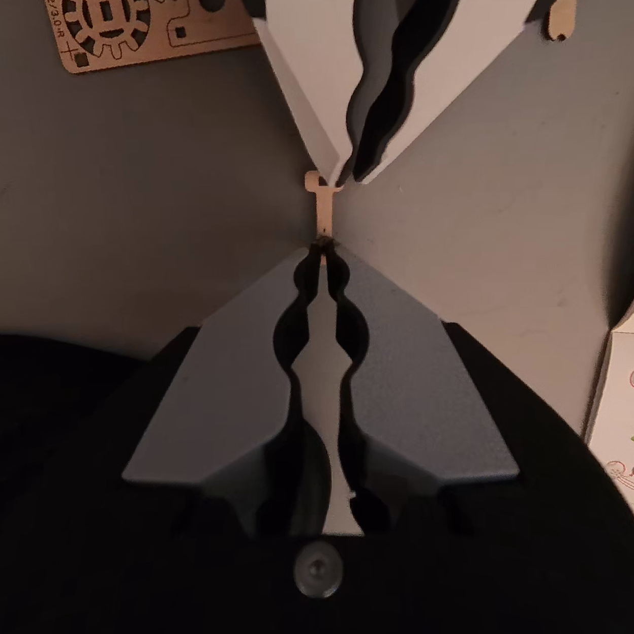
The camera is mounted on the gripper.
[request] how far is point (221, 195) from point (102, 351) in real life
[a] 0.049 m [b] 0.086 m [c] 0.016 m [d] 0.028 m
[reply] b
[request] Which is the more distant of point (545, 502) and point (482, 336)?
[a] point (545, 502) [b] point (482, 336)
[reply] b
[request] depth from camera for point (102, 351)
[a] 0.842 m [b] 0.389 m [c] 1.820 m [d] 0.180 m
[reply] d
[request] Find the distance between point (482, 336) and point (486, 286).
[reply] 0.022 m
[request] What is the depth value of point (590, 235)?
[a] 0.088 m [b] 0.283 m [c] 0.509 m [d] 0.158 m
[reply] d
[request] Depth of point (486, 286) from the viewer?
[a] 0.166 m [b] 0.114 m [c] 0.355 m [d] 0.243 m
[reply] a
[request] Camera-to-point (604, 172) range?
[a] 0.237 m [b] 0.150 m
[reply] b
